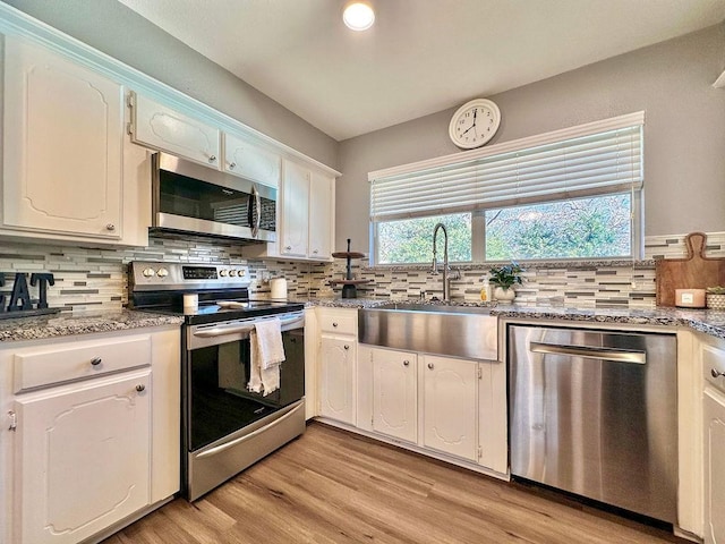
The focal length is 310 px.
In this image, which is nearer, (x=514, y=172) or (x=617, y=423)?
(x=617, y=423)

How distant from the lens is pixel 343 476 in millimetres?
1758

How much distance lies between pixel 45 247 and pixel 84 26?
114 cm

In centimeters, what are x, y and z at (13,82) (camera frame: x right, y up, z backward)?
(-141, 77, -127)

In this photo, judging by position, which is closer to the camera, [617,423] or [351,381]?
[617,423]

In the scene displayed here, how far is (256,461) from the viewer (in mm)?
1862

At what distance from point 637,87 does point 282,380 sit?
115 inches

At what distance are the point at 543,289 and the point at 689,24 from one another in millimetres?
1687

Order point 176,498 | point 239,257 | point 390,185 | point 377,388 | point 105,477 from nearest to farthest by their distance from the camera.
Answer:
point 105,477 < point 176,498 < point 377,388 < point 239,257 < point 390,185

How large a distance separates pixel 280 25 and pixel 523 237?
212 cm

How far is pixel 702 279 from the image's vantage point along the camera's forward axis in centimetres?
173

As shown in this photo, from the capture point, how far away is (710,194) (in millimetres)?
1776

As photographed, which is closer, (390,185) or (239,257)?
(239,257)

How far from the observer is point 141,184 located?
5.50ft

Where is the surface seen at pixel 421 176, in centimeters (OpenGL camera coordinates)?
(53, 85, -279)

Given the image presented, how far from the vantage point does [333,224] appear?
10.5 ft

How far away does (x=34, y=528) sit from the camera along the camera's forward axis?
3.62 feet

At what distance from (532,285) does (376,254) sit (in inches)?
54.2

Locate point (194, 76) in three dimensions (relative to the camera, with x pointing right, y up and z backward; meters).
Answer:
(-1.12, 1.30, -2.08)

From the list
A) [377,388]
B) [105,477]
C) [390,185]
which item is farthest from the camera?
[390,185]

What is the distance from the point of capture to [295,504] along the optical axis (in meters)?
1.53

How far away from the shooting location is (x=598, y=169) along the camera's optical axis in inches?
81.9

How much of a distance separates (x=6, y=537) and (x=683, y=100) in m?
3.73
